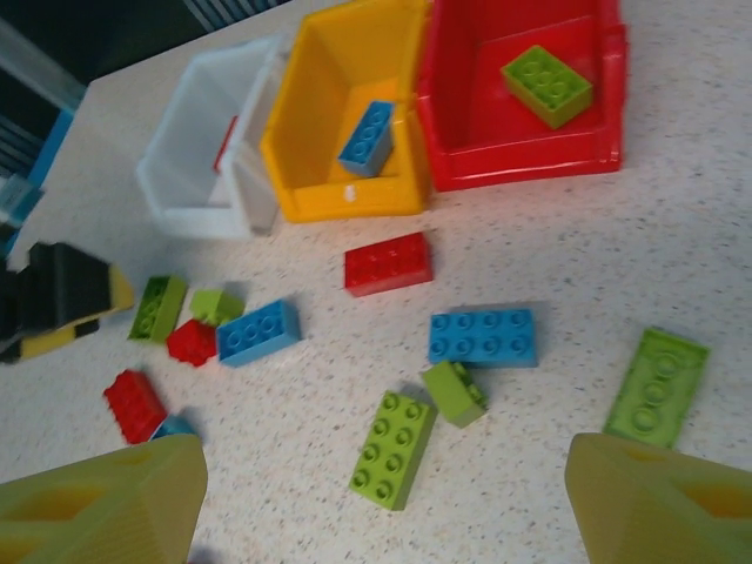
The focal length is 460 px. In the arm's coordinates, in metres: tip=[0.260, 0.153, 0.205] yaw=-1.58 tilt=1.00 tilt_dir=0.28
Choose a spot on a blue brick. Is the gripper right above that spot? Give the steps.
Blue brick: at (484, 338)
Where the gripper would land: (532, 498)
Error right in the image ~ -0.011 m
Error up in the image ~ 0.087 m
Image right, in the arm's axes = (cos(yaw), sin(yaw)) = (cos(-1.58), sin(-1.58)) = (-0.009, -1.000)
Image up, in the arm's axes = (-sin(yaw), cos(yaw)) = (1.000, -0.009)
Move = error right * image right + error up * image up = -0.011 * (-0.009, -1.000) + 0.087 * (1.000, -0.009) = (0.087, 0.010) m
New position = tip + move = (0.260, 0.153) + (0.087, 0.010) = (0.347, 0.163) m
Distance to move = sqrt(0.087**2 + 0.010**2) = 0.088 m
Lined up (within 0.02 m)? 0.088 >= 0.02, so no
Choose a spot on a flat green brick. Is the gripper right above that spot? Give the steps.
Flat green brick: at (656, 388)
Where the gripper would land: (532, 498)
Error right in the image ~ 0.073 m
Error up in the image ~ 0.050 m
Image right, in the arm's axes = (cos(yaw), sin(yaw)) = (cos(-1.58), sin(-1.58)) = (-0.009, -1.000)
Image up, in the arm's axes = (-sin(yaw), cos(yaw)) = (1.000, -0.009)
Move = error right * image right + error up * image up = 0.073 * (-0.009, -1.000) + 0.050 * (1.000, -0.009) = (0.049, -0.073) m
New position = tip + move = (0.260, 0.153) + (0.049, -0.073) = (0.309, 0.080) m
Distance to move = sqrt(0.049**2 + (-0.073)**2) = 0.088 m
Lined up (within 0.02 m)? 0.088 >= 0.02, so no
